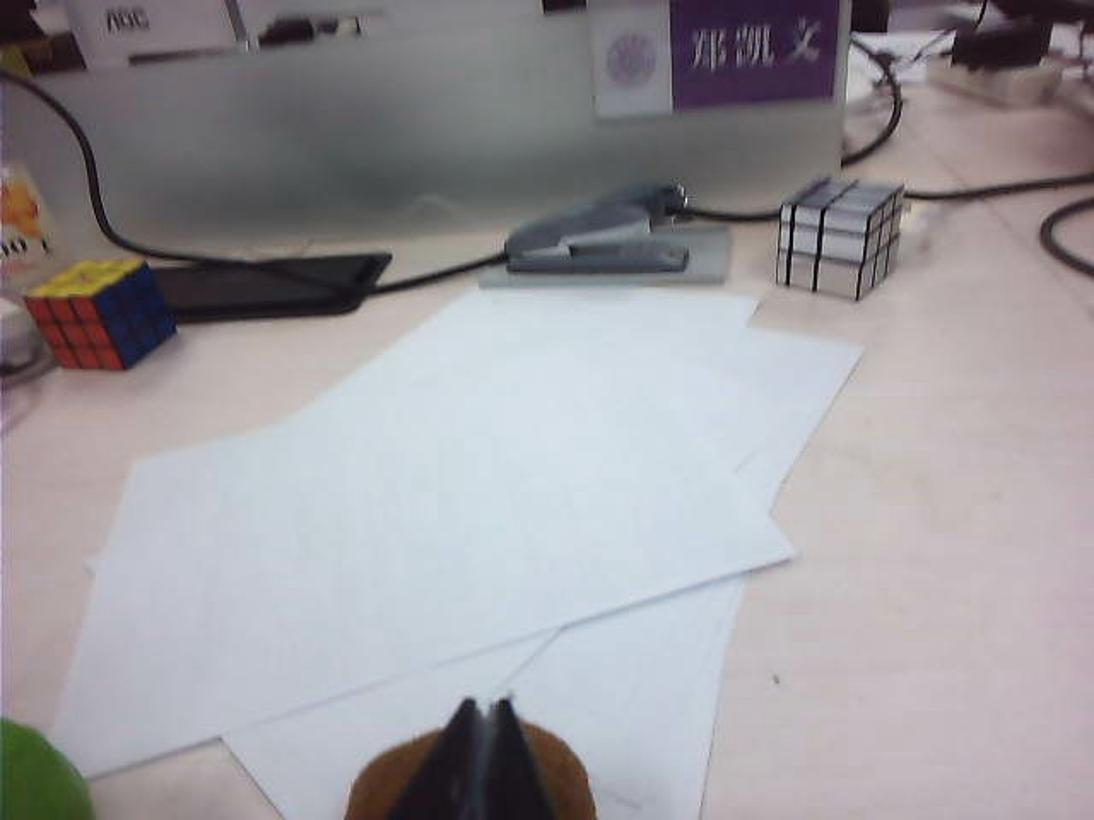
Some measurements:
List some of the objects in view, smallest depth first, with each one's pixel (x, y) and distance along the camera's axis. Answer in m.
- green round object: [36, 781]; 0.223 m
- white paper sheet: [635, 691]; 0.277 m
- white paper sheet: [515, 465]; 0.394 m
- colorful rubik's cube: [91, 315]; 0.513 m
- black cable: [1048, 240]; 0.522 m
- black cable: [41, 361]; 0.551 m
- gray stapler: [614, 233]; 0.556 m
- purple name card: [725, 52]; 0.569 m
- black cable: [94, 192]; 0.595 m
- black smartphone: [284, 287]; 0.610 m
- black cable: [879, 140]; 0.728 m

